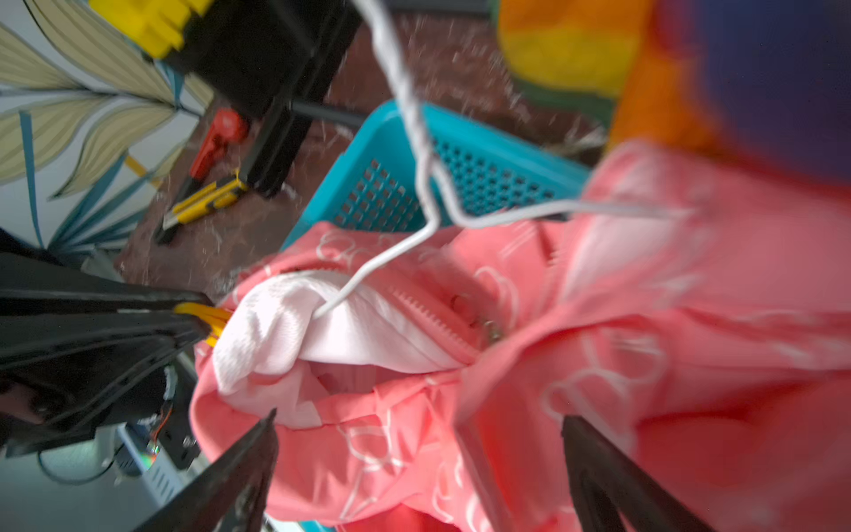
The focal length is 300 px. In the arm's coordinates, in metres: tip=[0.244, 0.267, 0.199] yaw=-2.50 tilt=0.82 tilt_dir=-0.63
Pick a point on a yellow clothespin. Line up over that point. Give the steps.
Yellow clothespin: at (206, 318)
Where the gripper would land: (455, 407)
Offset right in the image ~ -0.110 m
Offset up in the image ~ 0.038 m
Image right, in the arm's axes = (cos(yaw), sin(yaw)) = (cos(-2.50), sin(-2.50)) = (-0.801, -0.598)
Image up, in the arm's axes = (-sin(yaw), cos(yaw)) = (0.598, -0.801)
Move = offset right * image right + offset up * image up = -0.110 * (-0.801, -0.598) + 0.038 * (0.598, -0.801) = (0.111, 0.035) m
New position = tip + move = (0.244, 0.267) + (0.111, 0.035) = (0.355, 0.302) m
Length of the move = sqrt(0.111**2 + 0.035**2) = 0.116 m
Lined up already (within 0.02 m)? 0.116 >= 0.02, so no
